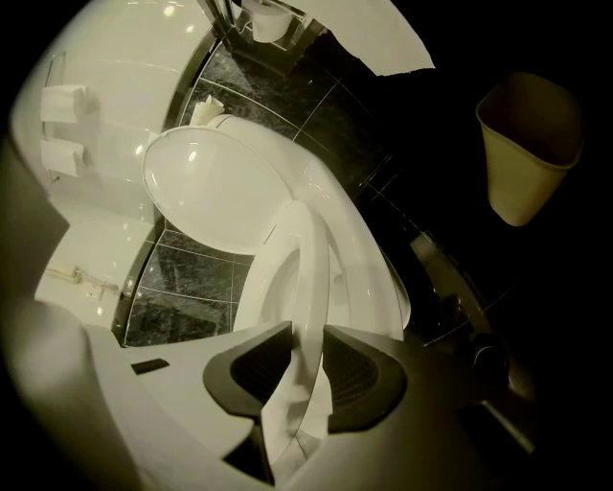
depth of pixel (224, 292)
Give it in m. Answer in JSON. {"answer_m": 0.615}
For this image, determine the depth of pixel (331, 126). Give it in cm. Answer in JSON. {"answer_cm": 45.0}
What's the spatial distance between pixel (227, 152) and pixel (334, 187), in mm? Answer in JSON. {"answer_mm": 257}
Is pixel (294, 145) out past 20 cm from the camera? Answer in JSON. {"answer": true}
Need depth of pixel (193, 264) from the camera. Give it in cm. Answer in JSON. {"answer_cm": 59.2}
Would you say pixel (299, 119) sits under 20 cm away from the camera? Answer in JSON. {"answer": false}
